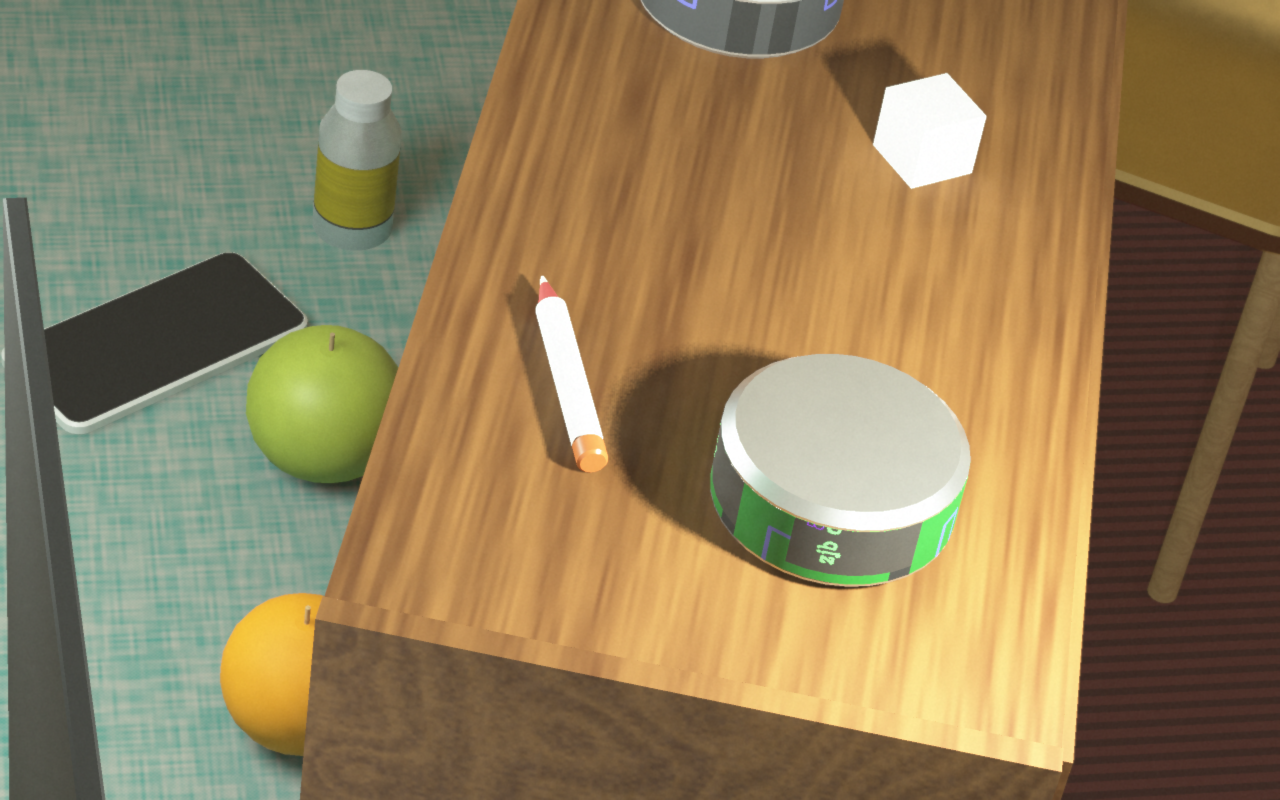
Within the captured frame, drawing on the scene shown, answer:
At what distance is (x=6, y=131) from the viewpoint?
5.887 feet

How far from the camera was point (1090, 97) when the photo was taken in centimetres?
128.0

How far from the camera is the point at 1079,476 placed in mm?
1114

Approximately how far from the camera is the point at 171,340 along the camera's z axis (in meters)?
1.67

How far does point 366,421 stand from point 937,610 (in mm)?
575

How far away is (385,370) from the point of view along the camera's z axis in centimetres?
159.1

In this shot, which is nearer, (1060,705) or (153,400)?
(1060,705)

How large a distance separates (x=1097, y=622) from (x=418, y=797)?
1.96 m

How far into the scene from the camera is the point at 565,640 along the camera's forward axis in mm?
1025

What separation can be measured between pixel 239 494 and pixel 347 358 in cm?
9.3

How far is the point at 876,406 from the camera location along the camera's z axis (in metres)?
1.07

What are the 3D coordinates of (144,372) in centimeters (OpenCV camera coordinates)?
(-25.9, -1.4, 165.3)

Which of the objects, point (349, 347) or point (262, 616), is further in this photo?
point (349, 347)

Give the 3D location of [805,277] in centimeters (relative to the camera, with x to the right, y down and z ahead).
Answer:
(6.1, -4.5, 117.4)

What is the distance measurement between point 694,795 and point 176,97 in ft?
2.94

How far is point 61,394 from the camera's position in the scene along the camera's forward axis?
64.27 inches

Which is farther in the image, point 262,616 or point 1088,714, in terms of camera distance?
point 1088,714
